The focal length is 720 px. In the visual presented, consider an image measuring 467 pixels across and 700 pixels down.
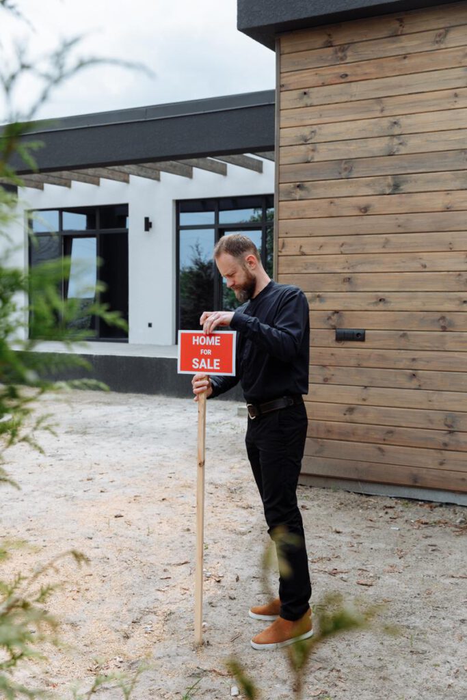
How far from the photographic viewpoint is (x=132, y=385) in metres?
11.7

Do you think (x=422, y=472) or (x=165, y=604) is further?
(x=422, y=472)

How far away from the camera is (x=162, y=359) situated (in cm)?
1124

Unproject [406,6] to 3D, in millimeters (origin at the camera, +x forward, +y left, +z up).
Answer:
(5418, -1297, 2577)

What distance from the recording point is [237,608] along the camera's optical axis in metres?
3.91

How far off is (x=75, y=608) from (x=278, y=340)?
6.27 feet

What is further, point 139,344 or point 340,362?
point 139,344

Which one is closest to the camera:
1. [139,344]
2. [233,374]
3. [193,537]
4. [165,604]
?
[233,374]

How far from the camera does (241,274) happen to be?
11.3 ft

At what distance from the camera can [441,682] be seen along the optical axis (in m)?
3.10

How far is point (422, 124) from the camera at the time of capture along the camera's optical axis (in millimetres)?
5508

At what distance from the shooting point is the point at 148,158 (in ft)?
35.2

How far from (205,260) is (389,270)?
9130 mm

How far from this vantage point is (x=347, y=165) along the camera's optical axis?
5809 mm

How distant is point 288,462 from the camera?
3.34 meters

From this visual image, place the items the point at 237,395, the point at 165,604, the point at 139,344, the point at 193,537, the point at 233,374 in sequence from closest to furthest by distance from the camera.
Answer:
the point at 233,374
the point at 165,604
the point at 193,537
the point at 237,395
the point at 139,344

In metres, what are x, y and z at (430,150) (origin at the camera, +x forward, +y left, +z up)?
(5.48, -1.49, 1.51)

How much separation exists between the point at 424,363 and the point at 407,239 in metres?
0.97

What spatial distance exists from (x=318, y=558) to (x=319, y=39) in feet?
13.3

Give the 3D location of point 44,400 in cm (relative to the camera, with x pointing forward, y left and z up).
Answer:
(139, 37, -10)

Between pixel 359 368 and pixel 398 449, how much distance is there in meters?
0.70

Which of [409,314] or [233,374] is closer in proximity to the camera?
[233,374]

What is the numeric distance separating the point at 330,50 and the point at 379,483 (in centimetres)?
352
